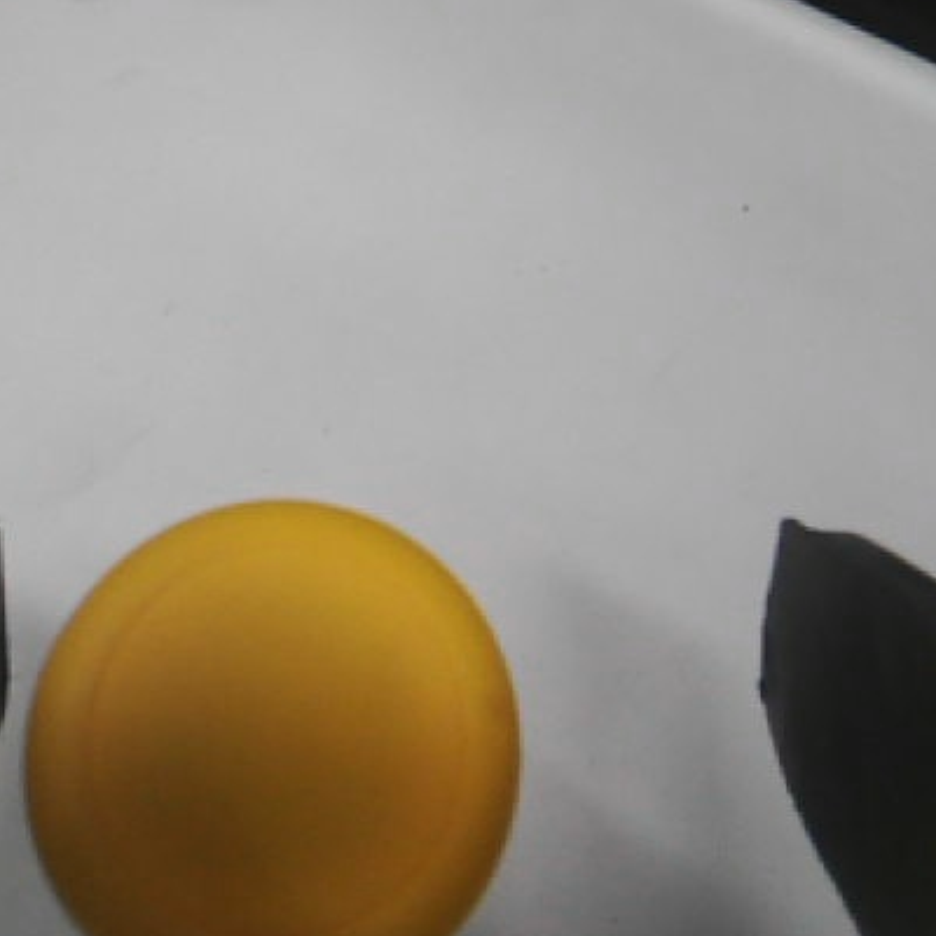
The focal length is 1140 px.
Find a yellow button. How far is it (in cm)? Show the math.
Position in the image: (277, 717)
Edges: (31, 726), (515, 726)
Apparent size = 515 − 31 = 484 px
Actual size ≈ 3.7 cm
Distance = focal length × actual size / apparent size = 1140 × 3.7 / 484 = 8.7 cm
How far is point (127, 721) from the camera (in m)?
0.087
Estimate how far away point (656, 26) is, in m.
0.227
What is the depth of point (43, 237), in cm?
19.1
